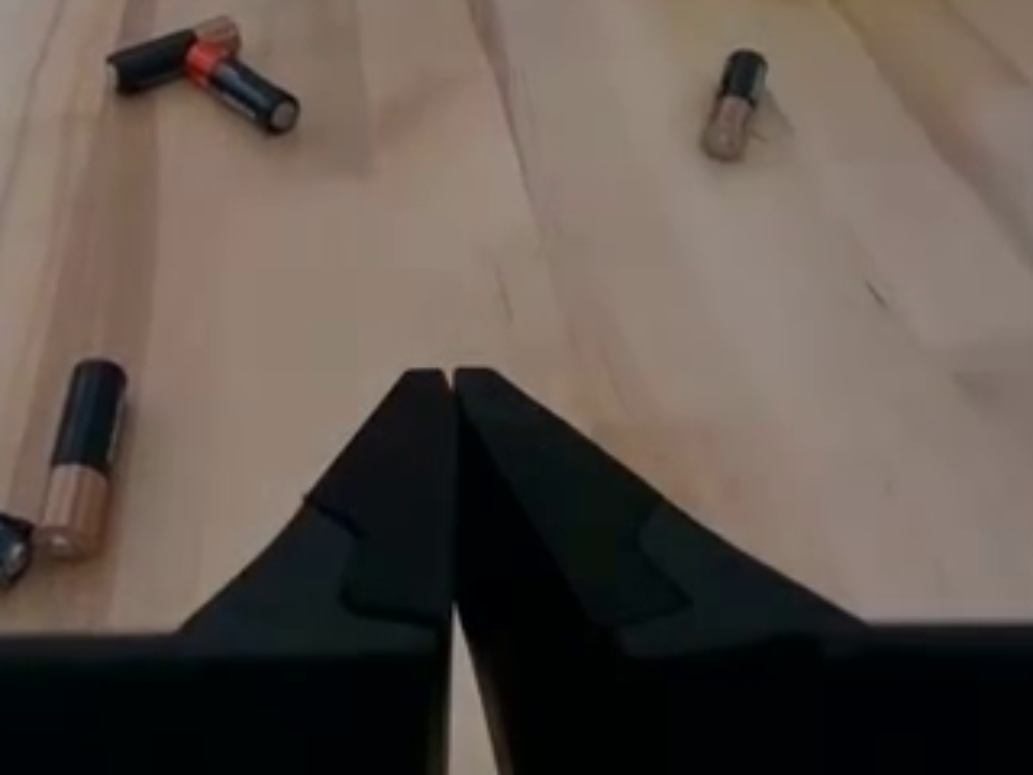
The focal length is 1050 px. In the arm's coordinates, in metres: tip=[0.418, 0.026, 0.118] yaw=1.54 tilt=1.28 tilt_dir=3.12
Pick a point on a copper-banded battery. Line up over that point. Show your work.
Copper-banded battery: at (95, 395)
Where the gripper would land: below the picture
Gap right in the picture ≈ -0.080 m
Gap up in the picture ≈ 0.106 m
Picture right, in the arm's axes = (cos(yaw), sin(yaw)) = (cos(1.54), sin(1.54)) = (0.031, 1.000)
Picture up, in the arm's axes = (-sin(yaw), cos(yaw)) = (-1.000, 0.031)
Move = gap right × picture right + gap up × picture up = -0.080 × (0.031, 1.000) + 0.106 × (-1.000, 0.031) = (-0.108, -0.077) m
Target = tip + move = (0.418, 0.026) + (-0.108, -0.077) = (0.310, -0.051) m
Distance to move = √((-0.108)² + (-0.077)²) = 0.133 m
Lined up to begin with (within 0.02 m)? 0.133 ≥ 0.02, so no
